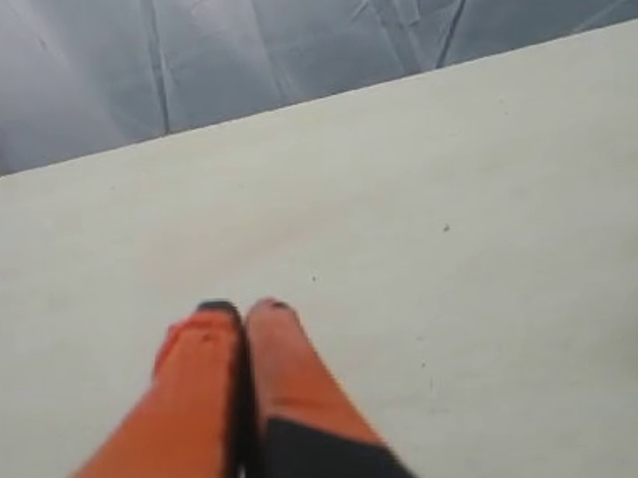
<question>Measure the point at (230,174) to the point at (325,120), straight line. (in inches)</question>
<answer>Approx. 3.8 inches.</answer>
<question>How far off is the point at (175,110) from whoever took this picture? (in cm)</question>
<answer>Approx. 84.0 centimetres.</answer>
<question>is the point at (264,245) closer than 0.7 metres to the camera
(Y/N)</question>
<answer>Y.</answer>
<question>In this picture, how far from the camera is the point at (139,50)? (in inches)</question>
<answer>Approx. 31.5 inches.</answer>
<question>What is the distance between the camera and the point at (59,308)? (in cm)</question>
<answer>Approx. 52.6 centimetres.</answer>
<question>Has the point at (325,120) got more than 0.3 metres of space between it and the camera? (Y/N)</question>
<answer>Y.</answer>
